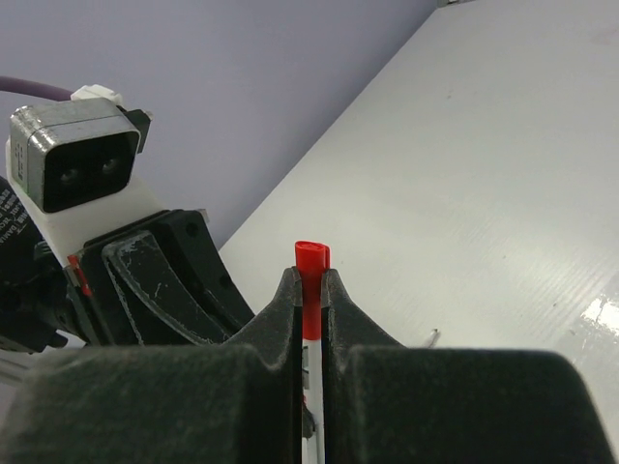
The photo places the spot at (152, 286) at a depth of 17.1 cm.
Between the spot at (549, 323) and the spot at (246, 304), the one lying at greater depth is the spot at (549, 323).
In this image, the spot at (310, 31) is behind the spot at (22, 232) by roughly 46.2 cm.
The camera sees the spot at (269, 258) at a depth of 57.8 cm.
The depth of the spot at (91, 55) is 54.9 cm.
The distance from the spot at (246, 304) to the spot at (549, 323) is 22.1 cm.
